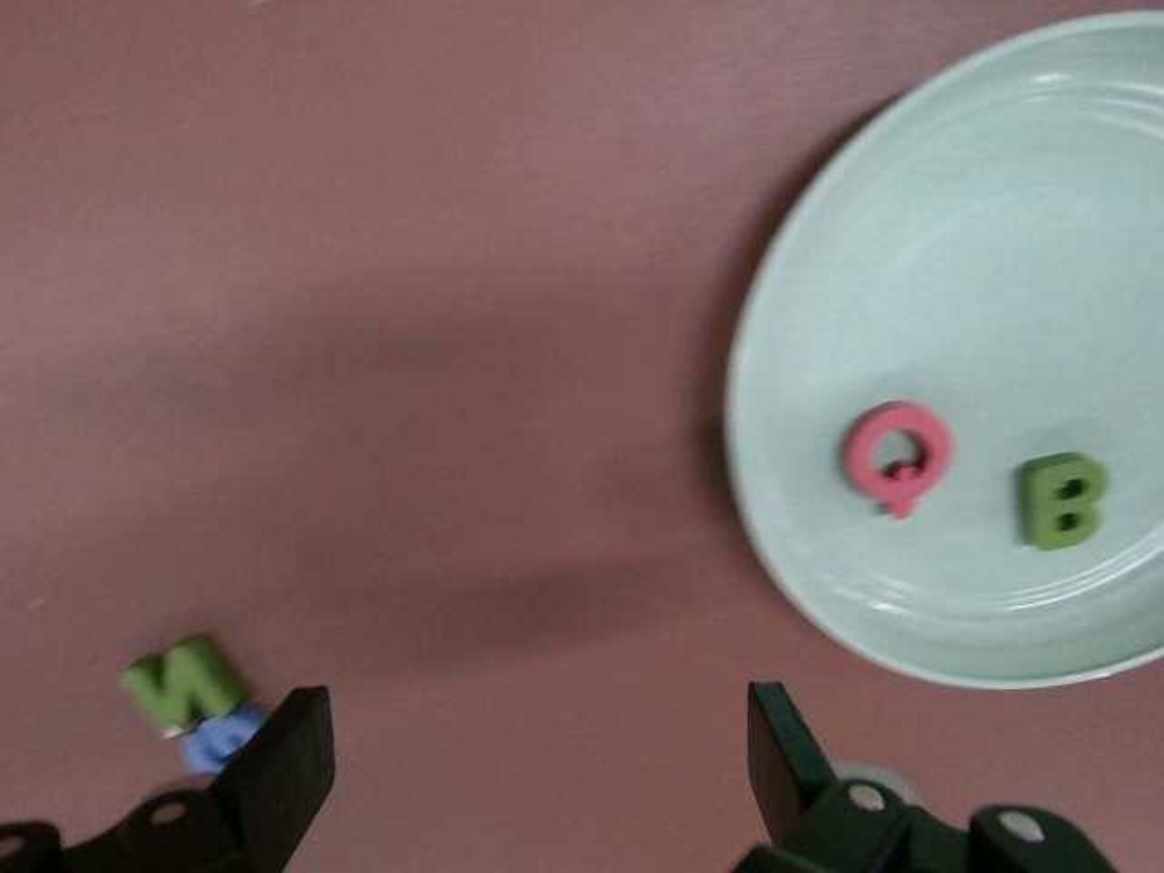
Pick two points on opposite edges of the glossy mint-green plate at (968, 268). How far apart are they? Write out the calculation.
Physical span ≈ 18.5 cm
Edges: (945, 73), (945, 681)
Apparent span = 681 - 73 = 608 px
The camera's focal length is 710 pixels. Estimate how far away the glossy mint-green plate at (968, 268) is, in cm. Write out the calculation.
Depth = focal length · physical span / apparent span = 710 · 18.5 / 608 = 21.6 cm
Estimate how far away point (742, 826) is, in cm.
27.9
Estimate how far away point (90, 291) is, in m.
0.22
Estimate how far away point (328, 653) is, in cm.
25.6
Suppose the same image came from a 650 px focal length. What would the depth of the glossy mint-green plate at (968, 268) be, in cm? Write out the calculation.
Depth = focal length · physical span / apparent span = 650 · 18.5 / 608 = 19.8 cm
